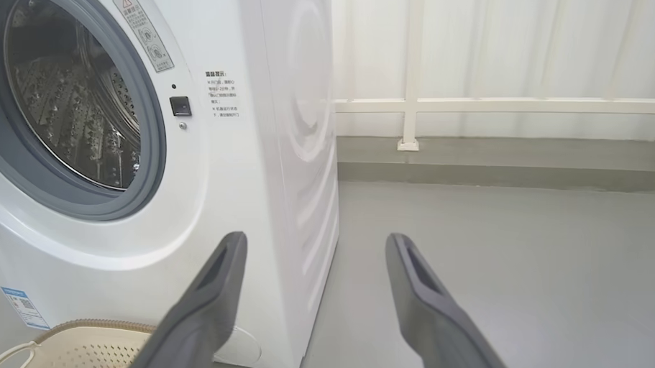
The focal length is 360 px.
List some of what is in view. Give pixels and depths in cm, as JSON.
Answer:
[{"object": "white rail", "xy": [551, 105], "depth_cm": 115.6}]

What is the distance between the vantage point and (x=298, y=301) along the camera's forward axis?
54.8 centimetres

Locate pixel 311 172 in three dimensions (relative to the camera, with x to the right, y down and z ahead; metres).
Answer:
(-0.029, -0.020, 0.606)

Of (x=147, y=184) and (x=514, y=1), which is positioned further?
(x=514, y=1)

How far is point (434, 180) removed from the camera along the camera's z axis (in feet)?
3.923

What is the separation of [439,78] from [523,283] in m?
0.742

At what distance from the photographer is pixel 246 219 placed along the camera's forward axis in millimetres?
427

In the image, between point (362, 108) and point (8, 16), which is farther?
point (362, 108)

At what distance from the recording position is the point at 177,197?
0.458 m

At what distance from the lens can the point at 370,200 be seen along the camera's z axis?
113.4 cm

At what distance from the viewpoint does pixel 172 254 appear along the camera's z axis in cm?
47.8

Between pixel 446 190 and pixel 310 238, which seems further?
pixel 446 190

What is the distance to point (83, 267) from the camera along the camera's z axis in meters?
0.533

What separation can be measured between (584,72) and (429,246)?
765mm

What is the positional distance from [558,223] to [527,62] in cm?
52.8

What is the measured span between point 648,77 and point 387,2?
0.818 meters

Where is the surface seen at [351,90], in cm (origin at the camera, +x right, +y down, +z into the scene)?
(8.3, -33.6, 131.4)

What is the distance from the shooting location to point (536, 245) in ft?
2.908
